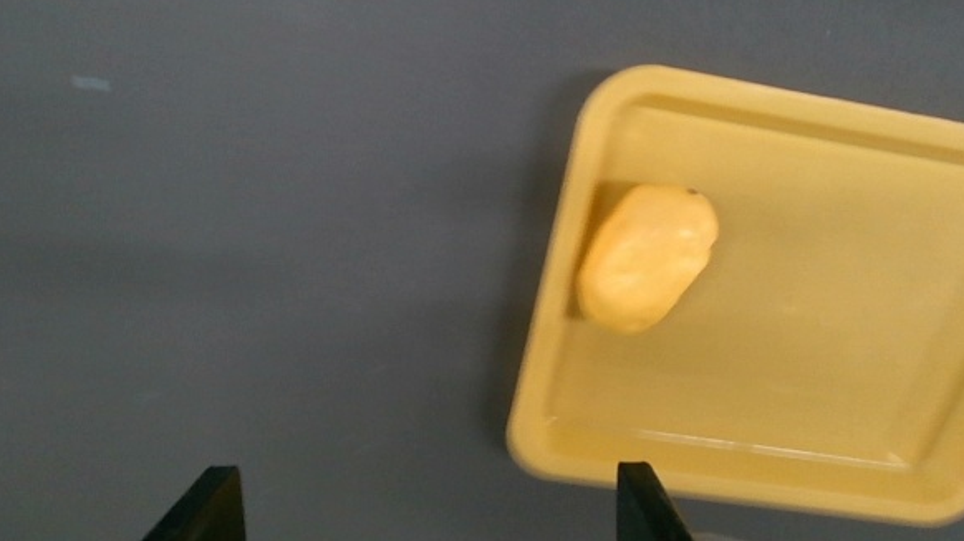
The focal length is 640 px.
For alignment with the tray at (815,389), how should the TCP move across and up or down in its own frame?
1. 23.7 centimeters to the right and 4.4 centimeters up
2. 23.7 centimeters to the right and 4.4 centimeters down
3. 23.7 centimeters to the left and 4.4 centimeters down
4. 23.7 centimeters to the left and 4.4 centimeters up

2

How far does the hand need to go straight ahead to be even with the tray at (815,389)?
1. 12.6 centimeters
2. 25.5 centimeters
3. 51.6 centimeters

2

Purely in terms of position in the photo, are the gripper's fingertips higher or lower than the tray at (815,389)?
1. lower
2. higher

1

